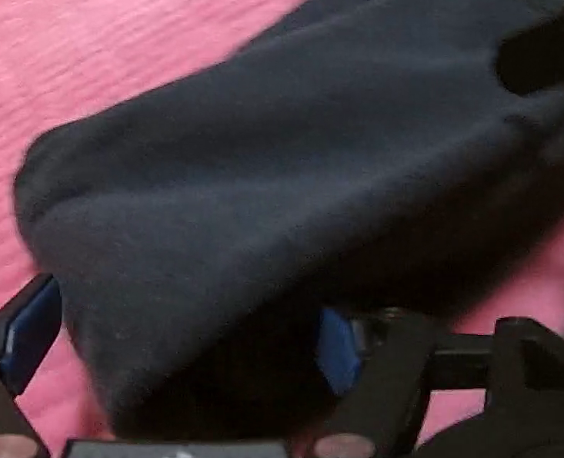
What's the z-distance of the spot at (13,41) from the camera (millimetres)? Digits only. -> 419
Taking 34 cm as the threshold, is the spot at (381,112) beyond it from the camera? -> nope
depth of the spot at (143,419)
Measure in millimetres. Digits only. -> 146
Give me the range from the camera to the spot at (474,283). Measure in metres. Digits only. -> 0.174
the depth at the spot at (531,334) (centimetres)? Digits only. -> 9.5
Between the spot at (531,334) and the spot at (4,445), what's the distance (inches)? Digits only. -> 3.4
